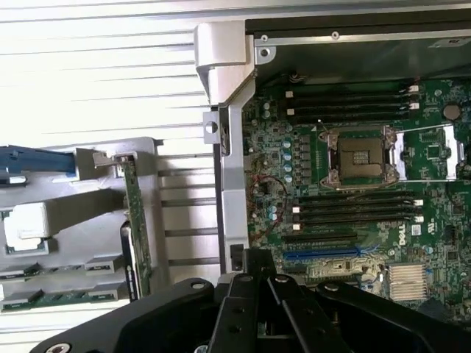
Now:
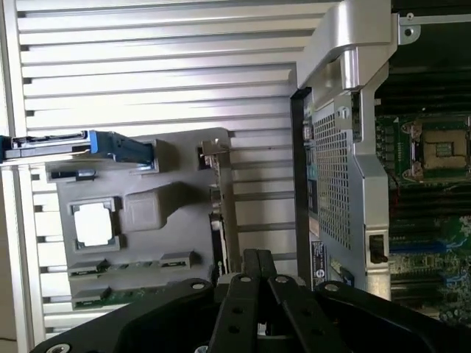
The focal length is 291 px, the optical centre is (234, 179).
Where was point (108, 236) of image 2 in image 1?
[37, 241]
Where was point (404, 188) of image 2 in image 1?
[322, 195]
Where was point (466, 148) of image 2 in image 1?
[381, 157]
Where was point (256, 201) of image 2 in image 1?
[182, 207]
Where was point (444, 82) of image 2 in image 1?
[360, 92]
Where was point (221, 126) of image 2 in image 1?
[148, 135]
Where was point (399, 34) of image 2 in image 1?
[256, 54]
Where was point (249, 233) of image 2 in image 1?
[177, 238]
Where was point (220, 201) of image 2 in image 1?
[128, 209]
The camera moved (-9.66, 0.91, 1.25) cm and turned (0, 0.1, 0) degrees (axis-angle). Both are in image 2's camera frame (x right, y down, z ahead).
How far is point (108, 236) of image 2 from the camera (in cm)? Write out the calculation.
In image 1: (37, 241)
Lens distortion: small
Corrected for the turn = (37, 241) rotated by (0, -0.1, 0) degrees = (36, 241)
Shift in x = 36 - 108 = -72 px
Pixels from centre = 36 - 234 = -198 px
Depth = (focal length * move right - pixels from centre * move ahead) / shift = (291 * (-9.66) - (-198) * 1.25) / (-72) = (-2811.06 - (-247.5)) / (-72) = -2563.56 / (-72) = 35.6 cm
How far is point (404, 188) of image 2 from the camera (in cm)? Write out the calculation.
In image 1: (322, 195)
Lens distortion: small
Corrected for the turn = (322, 195) rotated by (0, -0.1, 0) degrees = (321, 195)
Shift in x = 321 - 404 = -83 px
Pixels from centre = 321 - 234 = 87 px
Depth = (focal length * move right - pixels from centre * move ahead) / shift = (291 * (-9.66) - 87 * 1.25) / (-83) = (-2811.06 - 108.75) / (-83) = -2919.81 / (-83) = 35.2 cm
